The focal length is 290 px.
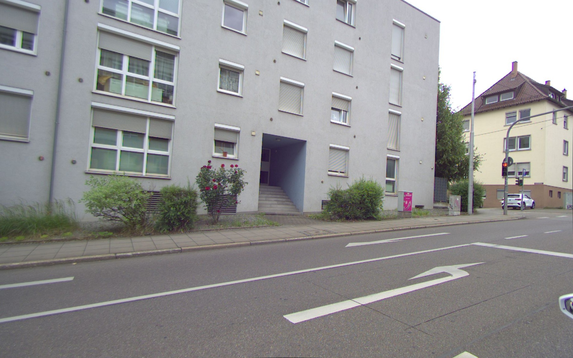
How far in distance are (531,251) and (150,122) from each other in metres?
12.5

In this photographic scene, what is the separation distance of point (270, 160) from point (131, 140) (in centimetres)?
853

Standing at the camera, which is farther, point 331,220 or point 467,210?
point 467,210

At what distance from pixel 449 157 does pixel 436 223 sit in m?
10.4

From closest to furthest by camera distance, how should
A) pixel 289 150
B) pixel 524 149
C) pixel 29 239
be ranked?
1. pixel 29 239
2. pixel 289 150
3. pixel 524 149

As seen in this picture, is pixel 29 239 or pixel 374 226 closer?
pixel 29 239

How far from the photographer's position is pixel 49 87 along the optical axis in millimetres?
9751

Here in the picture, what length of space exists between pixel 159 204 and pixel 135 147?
3386mm

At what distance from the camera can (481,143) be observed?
119 feet

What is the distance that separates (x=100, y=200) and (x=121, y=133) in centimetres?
373

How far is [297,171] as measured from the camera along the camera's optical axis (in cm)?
1532

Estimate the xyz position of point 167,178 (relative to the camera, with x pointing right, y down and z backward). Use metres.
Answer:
(-4.79, -0.10, -11.64)

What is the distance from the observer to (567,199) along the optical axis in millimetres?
29916

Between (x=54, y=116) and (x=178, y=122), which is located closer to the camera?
(x=54, y=116)

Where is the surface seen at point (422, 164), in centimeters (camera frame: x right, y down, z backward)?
(908, -111, -1991)

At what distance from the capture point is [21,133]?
9.55 m

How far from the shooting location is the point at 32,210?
7938mm

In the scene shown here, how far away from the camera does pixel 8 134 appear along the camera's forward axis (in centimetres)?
938

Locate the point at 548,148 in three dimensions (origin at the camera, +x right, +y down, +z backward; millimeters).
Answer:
(28208, -3439, -31964)

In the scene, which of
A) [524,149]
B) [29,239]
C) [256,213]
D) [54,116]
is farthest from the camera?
[524,149]

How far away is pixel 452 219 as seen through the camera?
13.7 metres

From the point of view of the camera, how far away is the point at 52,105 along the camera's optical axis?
9.76 meters

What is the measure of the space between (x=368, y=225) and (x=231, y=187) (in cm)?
545
